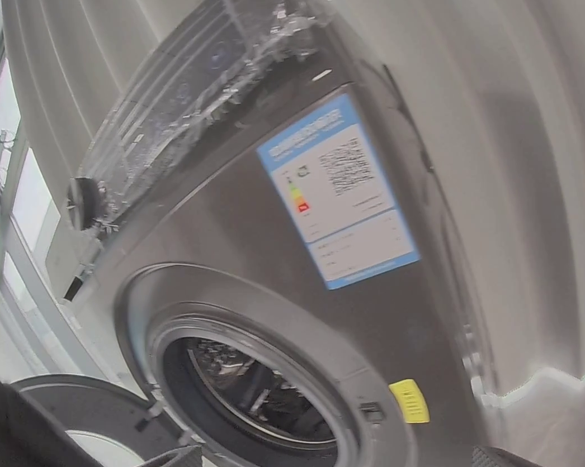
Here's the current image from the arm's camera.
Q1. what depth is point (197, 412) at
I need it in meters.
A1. 0.421 meters.

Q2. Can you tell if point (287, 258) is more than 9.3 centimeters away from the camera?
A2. Yes.

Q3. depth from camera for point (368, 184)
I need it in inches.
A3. 6.7 inches.

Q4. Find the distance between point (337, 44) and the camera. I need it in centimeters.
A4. 16.6 centimeters.

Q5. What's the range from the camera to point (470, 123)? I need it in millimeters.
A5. 499 millimeters.

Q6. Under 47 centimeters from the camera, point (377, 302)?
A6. Yes.

